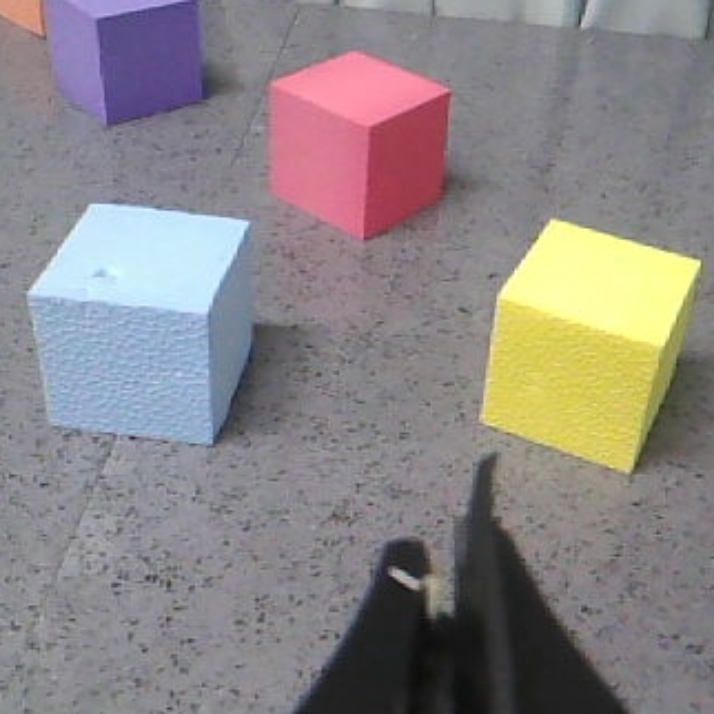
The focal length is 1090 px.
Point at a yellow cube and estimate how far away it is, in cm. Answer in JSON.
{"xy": [597, 307], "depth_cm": 37.7}
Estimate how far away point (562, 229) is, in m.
0.42
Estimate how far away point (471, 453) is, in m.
0.40
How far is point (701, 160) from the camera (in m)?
0.61
